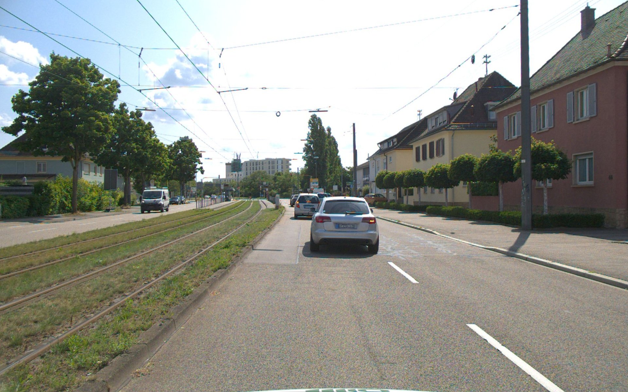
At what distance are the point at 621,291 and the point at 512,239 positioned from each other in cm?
928

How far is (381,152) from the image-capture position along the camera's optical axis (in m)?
72.1

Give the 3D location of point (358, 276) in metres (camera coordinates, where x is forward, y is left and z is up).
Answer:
(10.12, -0.86, -1.46)

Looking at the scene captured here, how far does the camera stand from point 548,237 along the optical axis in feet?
59.9

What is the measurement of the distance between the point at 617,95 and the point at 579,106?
9.89 ft

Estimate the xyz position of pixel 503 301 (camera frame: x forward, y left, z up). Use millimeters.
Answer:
(7770, -2793, -1481)

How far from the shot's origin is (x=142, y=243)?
16.3m

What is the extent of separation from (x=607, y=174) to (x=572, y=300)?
17.4m

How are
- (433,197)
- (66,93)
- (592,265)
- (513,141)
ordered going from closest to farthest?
(592,265), (513,141), (66,93), (433,197)

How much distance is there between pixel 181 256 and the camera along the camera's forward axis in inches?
513

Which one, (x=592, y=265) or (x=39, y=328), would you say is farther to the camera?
(x=592, y=265)

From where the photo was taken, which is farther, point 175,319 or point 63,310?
point 63,310

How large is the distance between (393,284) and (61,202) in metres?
43.6

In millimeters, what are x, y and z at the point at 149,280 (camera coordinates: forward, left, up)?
(9572, 2959, -1455)

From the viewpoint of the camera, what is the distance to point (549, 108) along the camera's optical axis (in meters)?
27.5

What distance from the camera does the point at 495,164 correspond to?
90.6 ft

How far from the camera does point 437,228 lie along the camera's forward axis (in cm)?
2314

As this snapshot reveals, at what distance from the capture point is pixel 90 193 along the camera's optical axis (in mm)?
53238

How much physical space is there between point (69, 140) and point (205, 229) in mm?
22614

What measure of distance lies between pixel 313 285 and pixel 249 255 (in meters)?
4.26

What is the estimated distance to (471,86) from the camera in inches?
2073

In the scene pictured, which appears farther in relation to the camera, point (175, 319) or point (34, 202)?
point (34, 202)

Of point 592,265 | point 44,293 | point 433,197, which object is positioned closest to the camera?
point 44,293
